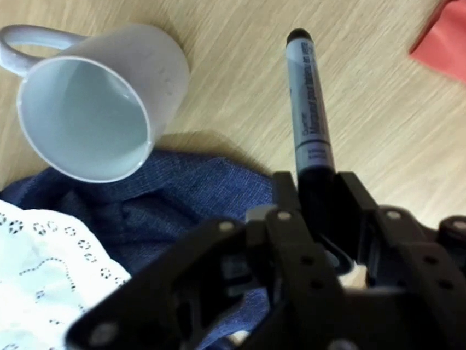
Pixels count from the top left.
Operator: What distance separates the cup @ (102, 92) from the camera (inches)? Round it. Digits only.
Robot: 14
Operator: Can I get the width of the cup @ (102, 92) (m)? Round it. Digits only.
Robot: 0.11
